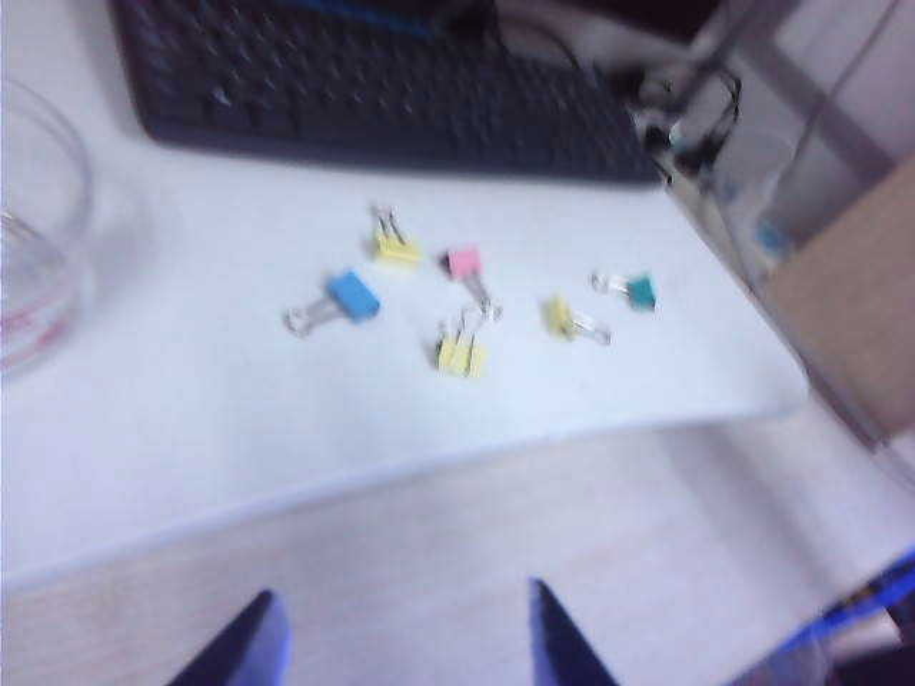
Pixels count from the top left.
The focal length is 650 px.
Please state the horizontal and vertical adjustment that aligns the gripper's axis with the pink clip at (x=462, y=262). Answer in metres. right by 0.002 m and down by 0.065 m
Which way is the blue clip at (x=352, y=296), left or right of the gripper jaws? left
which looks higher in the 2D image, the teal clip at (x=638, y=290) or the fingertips the teal clip at (x=638, y=290)
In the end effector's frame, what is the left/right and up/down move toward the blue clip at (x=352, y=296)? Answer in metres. left by 0.052 m and down by 0.056 m
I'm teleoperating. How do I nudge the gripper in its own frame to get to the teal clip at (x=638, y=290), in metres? right by 0.127 m, down by 0.112 m and forward by 0.362 m
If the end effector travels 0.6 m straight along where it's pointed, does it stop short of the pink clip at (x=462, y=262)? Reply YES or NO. NO
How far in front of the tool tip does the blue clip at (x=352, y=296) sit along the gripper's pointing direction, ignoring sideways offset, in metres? 0.230 m
